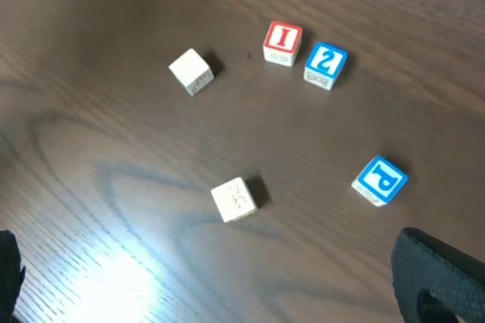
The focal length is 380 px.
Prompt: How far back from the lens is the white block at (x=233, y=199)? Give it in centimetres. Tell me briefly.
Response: Maybe 33.2 centimeters.

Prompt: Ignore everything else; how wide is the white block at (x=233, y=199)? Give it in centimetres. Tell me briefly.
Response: Close to 2.9 centimeters.

